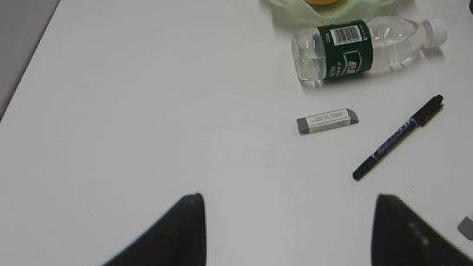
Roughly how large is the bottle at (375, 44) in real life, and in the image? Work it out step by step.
Actual span ≈ 17.6 cm
Edge pixels: (294, 55), (446, 35)
Apparent span = √((446 - 294)² + (55 - 35)²) = 153 px
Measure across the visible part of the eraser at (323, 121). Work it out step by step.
Actual span ≈ 6.4 cm
Edge pixels: (297, 127), (355, 114)
Apparent span = √((355 - 297)² + (127 - 114)²) = 59 px
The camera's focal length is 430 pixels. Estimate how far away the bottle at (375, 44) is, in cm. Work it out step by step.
Depth = focal length · actual span / apparent span = 430 · 17.6 / 153 = 49.5 cm
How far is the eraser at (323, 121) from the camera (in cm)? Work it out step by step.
Depth = focal length · actual span / apparent span = 430 · 6.4 / 59 = 46.6 cm
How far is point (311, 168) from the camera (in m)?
0.418
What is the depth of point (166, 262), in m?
0.086
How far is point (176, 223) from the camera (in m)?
0.098
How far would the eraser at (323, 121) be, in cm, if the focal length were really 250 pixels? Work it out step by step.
Depth = focal length · actual span / apparent span = 250 · 6.4 / 59 = 27.1 cm
